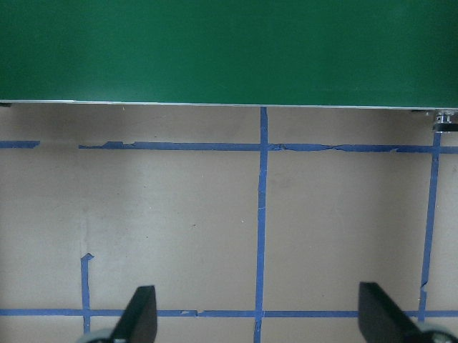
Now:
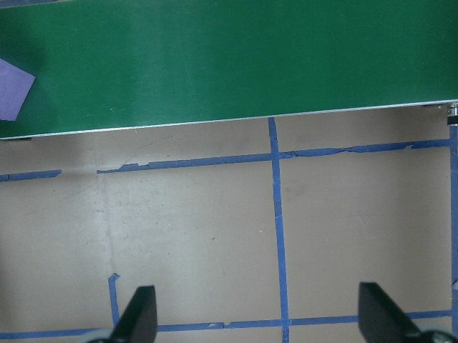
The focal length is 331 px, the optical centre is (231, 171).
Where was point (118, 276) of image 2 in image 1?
[92, 257]
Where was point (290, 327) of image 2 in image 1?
[263, 319]
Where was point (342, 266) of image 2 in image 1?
[319, 261]
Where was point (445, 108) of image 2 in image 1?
[432, 115]
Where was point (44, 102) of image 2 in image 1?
[28, 67]
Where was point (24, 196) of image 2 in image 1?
out of view
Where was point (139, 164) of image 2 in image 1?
[124, 143]
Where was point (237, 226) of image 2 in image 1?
[219, 215]
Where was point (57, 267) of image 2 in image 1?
[27, 243]
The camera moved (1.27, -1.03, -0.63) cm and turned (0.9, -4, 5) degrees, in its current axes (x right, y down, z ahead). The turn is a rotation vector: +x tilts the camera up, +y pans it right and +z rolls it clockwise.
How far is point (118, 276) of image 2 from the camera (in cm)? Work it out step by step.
Same point in image 1: (92, 257)
Lens distortion: small
With the camera's turn undone = (92, 257) rotated by (-0.9, 4, -5) degrees = (126, 271)
Shift in x = 126 - 118 = 8 px, too small to triangulate
Depth by eye: about 48.4 cm
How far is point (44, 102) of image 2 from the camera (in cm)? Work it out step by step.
Same point in image 1: (28, 67)
Lens distortion: small
With the camera's turn undone = (28, 67) rotated by (-0.9, 4, -5) degrees = (52, 93)
Shift in y = 93 - 102 = -9 px, too small to triangulate
Depth by eye: about 39.2 cm
